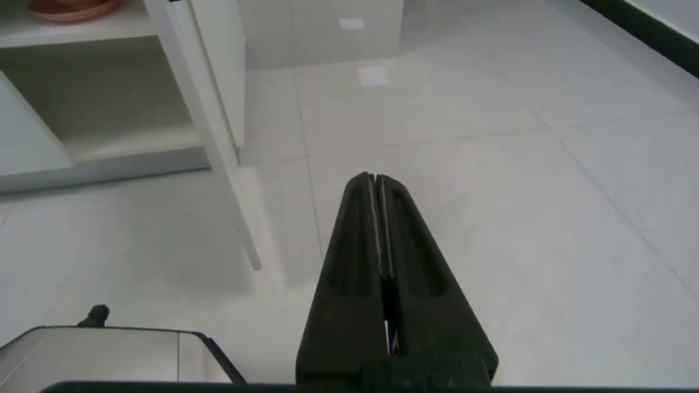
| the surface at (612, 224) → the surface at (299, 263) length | 728 mm |
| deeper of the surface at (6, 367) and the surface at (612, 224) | The surface at (612, 224) |
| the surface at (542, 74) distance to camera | 1212 mm |
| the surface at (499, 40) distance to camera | 1357 mm |
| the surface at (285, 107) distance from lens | 1120 mm |
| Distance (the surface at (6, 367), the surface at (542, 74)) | 1471 mm |
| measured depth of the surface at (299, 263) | 774 mm |
